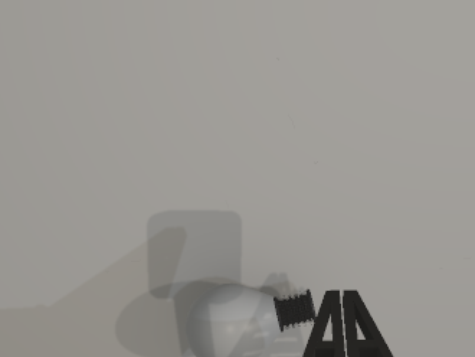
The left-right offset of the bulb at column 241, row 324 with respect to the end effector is 36mm to the left.
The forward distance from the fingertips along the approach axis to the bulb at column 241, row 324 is 52mm.
